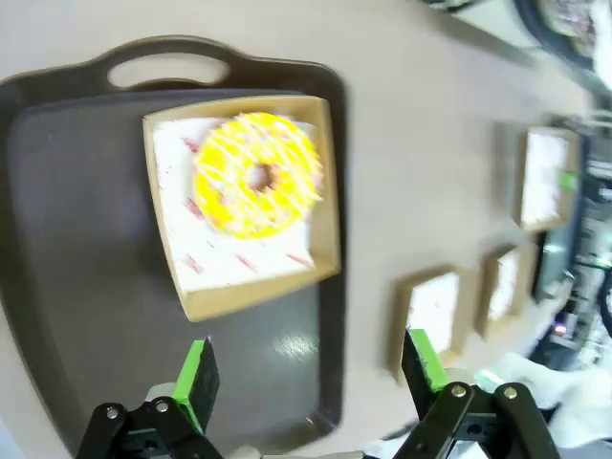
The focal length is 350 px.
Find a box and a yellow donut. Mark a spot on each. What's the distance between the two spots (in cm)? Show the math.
Box: pixel (203, 305), depth ≈ 24.4 cm
Yellow donut: pixel (258, 176), depth ≈ 24.1 cm
Difference in the image plane ≈ 10.2 cm
Depth difference = 24.4 - 24.1 = 0.3 cm
Total distance = √(difference in the image plane² + depth difference²) = √(10.2² + 0.3²) = 10.2 cm
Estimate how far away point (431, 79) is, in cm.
35.1
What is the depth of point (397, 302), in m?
0.39
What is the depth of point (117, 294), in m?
0.24
